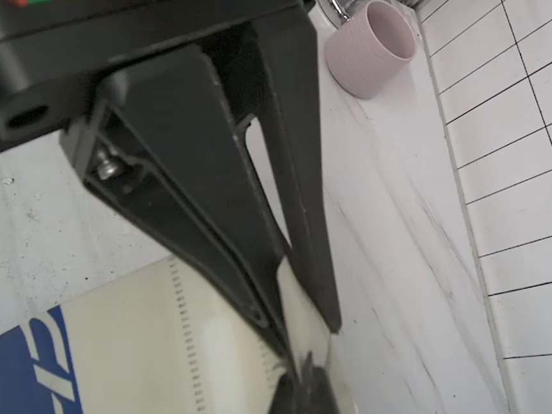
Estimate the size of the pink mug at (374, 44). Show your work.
Actual size ≈ 12.7 cm
Edge pixels: (336, 81), (404, 16)
Size in pixels = √((404 − 336)² + (81 − 16)²) = 94 px
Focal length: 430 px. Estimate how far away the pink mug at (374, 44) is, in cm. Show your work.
Distance = focal length × actual size / size in pixels = 430 × 12.7 / 94 = 58.1 cm
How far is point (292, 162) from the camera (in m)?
0.116
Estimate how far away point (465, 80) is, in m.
0.720
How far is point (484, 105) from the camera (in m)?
0.683
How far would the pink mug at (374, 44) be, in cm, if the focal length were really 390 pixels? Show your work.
Distance = focal length × actual size / size in pixels = 390 × 12.7 / 94 = 52.7 cm
